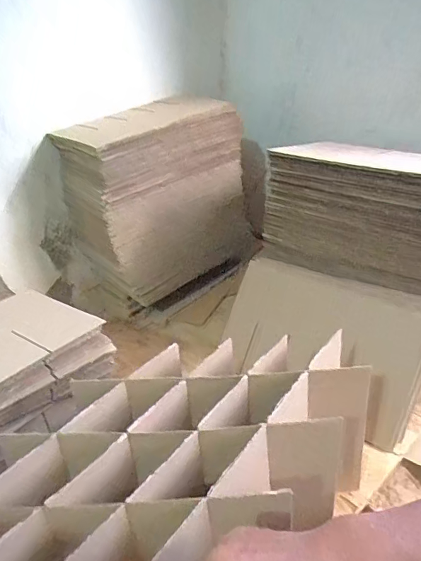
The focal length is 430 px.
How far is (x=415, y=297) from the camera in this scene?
643 mm

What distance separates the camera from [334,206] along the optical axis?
69.5 cm

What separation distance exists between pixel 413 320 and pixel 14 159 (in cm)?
77.1

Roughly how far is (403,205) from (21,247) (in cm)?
73.8

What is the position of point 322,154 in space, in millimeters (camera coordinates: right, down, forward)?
(206, -232, 798)

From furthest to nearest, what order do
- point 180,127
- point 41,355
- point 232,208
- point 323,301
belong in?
point 232,208 → point 180,127 → point 323,301 → point 41,355

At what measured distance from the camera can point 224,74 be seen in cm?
113.6

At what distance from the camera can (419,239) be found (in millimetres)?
618

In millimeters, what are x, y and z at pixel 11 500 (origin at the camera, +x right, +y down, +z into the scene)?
(-176, 194, 382)

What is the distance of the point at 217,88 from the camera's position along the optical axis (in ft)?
3.935

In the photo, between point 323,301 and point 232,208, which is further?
point 232,208

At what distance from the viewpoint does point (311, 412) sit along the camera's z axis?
1.596ft

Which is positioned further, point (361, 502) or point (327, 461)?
point (361, 502)

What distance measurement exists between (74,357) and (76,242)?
0.467 m

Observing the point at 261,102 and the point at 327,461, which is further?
the point at 261,102

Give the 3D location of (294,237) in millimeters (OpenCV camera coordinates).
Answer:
(150, -77, 776)

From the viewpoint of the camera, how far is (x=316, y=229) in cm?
74.0

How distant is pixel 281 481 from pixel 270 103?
0.951m

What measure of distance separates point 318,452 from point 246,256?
0.693 meters

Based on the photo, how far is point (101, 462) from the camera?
1.316ft

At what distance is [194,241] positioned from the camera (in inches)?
39.48

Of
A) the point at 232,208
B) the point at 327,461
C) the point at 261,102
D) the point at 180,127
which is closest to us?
the point at 327,461

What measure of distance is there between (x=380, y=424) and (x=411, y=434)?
5.1cm
